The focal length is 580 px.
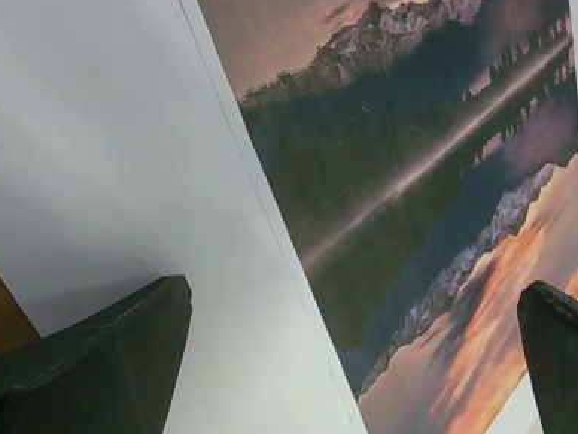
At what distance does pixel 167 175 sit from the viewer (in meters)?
0.149

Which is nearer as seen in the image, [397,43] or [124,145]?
[124,145]

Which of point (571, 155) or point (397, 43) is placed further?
point (571, 155)

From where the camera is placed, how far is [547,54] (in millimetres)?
267

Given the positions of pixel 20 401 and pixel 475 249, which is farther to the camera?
pixel 475 249

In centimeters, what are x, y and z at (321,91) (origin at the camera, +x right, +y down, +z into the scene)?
(1.0, -3.8, 17.7)

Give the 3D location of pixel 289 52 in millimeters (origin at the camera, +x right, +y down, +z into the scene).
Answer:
(0, -47, 168)

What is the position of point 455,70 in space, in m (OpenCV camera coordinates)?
(0.064, -0.057, 0.221)

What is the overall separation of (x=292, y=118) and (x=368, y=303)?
0.247 feet

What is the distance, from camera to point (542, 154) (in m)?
0.280

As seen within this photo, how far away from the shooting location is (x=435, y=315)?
238 mm

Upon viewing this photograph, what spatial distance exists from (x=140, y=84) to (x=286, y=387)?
103 millimetres

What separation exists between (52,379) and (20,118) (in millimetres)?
61

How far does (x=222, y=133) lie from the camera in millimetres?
157

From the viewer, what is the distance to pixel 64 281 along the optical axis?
13.7 cm

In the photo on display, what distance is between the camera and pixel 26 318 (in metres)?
0.132

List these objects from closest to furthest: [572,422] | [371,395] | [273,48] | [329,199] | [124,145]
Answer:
[572,422] → [124,145] → [273,48] → [329,199] → [371,395]

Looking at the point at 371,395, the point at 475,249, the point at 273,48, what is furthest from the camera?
the point at 475,249

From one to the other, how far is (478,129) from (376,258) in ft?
0.254

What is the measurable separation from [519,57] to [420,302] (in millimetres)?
118

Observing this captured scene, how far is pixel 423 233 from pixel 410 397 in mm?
68

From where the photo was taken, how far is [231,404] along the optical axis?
0.174m

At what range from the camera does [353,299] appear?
202mm
